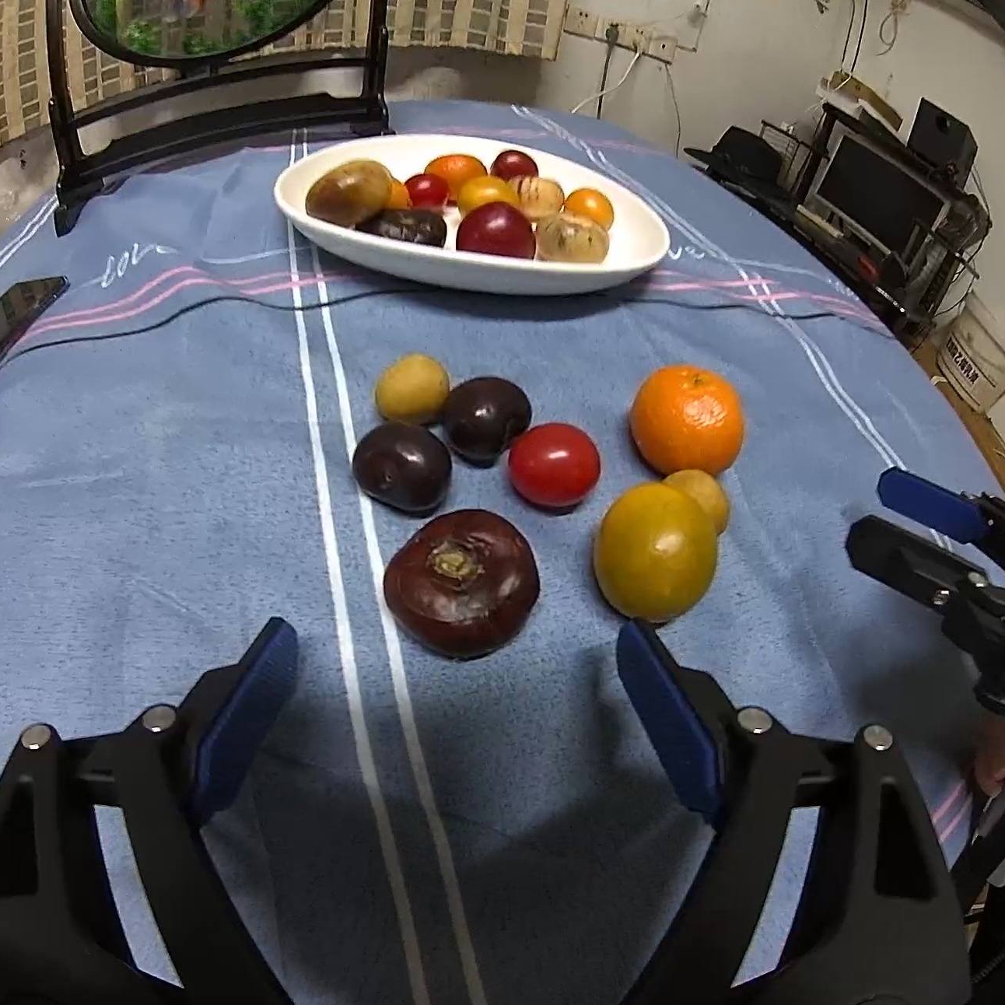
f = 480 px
**Hey, how wide's the red tomato at (553, 461) (cm)? Spell it out.**
three centimetres

**please estimate depth for the white plate at (639, 236)
Use cm. Spell it out.**
twenty-seven centimetres

